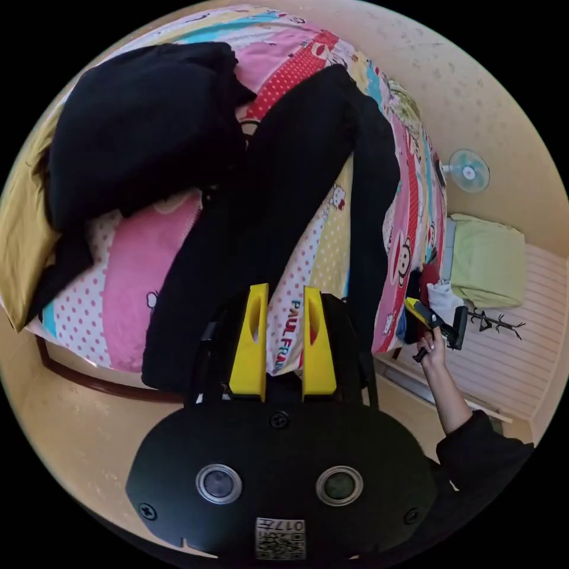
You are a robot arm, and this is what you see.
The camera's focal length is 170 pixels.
From where this photo was taken, how far away is point (299, 418) (mm)? Roughly is fine. Answer: 46 millimeters
Of the two, point (341, 163) and point (261, 165), which is closest to the camera? Answer: point (261, 165)
Give me the range from the camera to point (337, 149). (in mm) Roughly is fine. Answer: 228 millimeters
Please determine how far apart point (173, 383) and point (341, 163) are. (in mm) Roughly is fine. Answer: 447 millimeters
I'm wondering how far point (281, 146) is from point (299, 418). (in mm) Roughly is fine. Answer: 286 millimeters
What's the camera's distance to point (157, 370) (mm)? Roughly is fine. Answer: 166 millimeters
distance point (337, 149) and point (157, 370)
(in mm) Roughly is fine. Answer: 451 millimeters
How far off is point (281, 146) from whoever took this picture (mm)? Roughly is fine. Answer: 186 millimeters
